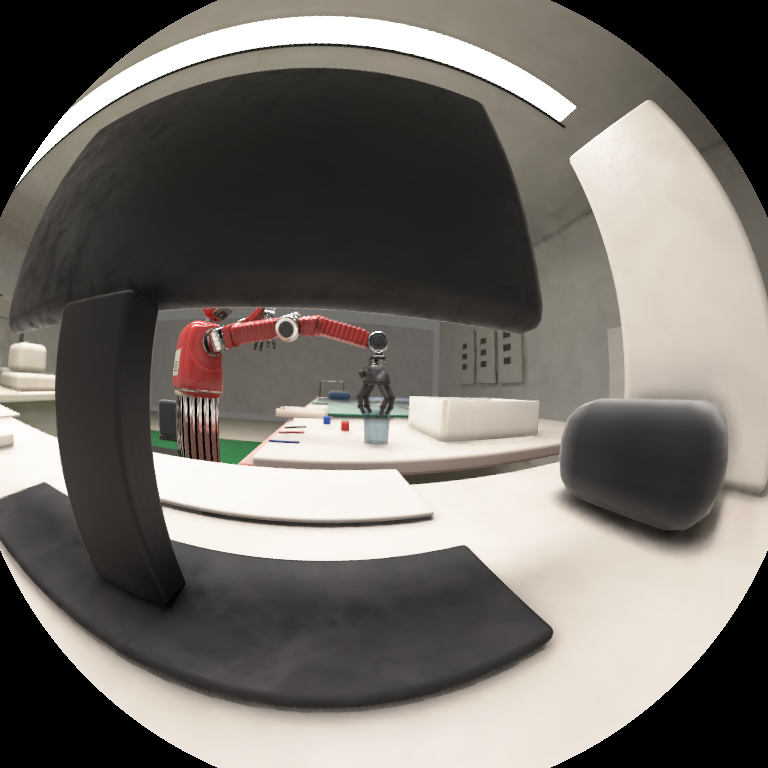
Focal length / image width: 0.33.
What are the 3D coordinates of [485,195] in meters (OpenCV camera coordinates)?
(0.097, -0.180, 0.180)

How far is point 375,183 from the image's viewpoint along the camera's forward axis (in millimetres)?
157

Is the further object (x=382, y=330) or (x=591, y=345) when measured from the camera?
(x=382, y=330)

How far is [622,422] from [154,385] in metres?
11.259

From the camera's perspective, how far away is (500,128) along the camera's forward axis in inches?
47.18

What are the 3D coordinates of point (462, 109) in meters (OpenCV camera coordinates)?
(0.108, -0.379, 0.185)

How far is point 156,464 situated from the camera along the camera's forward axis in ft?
1.232

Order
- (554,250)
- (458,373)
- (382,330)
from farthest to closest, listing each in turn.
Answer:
(382,330), (458,373), (554,250)

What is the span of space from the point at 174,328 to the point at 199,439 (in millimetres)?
9645

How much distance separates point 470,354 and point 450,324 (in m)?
1.364

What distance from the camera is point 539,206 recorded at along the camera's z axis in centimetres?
211.7

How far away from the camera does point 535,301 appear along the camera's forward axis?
18.7 centimetres

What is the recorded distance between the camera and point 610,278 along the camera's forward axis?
6.007 ft

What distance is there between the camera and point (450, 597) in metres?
0.162

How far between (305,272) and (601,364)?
315.2 centimetres

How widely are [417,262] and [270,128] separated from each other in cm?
21.2

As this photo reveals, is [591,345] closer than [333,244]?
No

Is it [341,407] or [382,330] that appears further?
[382,330]

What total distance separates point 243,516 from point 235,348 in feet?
29.448

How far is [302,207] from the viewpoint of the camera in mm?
145

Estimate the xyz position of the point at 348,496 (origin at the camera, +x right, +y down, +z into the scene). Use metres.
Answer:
(-0.062, 0.195, 0.405)

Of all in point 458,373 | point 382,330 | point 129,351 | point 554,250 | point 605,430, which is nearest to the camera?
point 129,351

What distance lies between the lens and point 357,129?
0.154m
